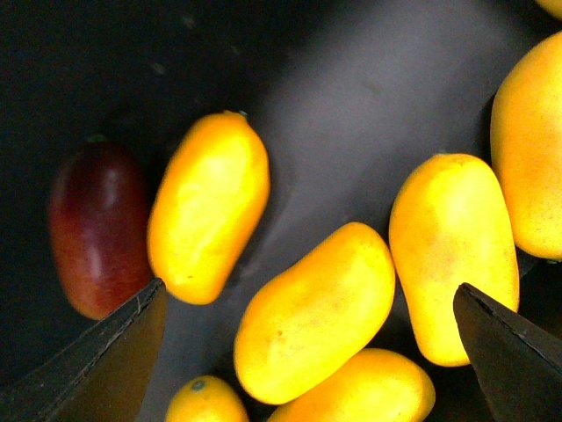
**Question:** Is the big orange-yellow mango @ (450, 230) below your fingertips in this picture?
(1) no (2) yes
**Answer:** 1

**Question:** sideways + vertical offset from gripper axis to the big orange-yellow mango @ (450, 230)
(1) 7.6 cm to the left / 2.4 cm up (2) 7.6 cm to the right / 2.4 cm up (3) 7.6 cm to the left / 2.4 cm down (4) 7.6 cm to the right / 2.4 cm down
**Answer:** 4

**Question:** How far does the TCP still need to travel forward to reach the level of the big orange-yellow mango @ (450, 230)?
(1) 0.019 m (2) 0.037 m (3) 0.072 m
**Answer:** 3

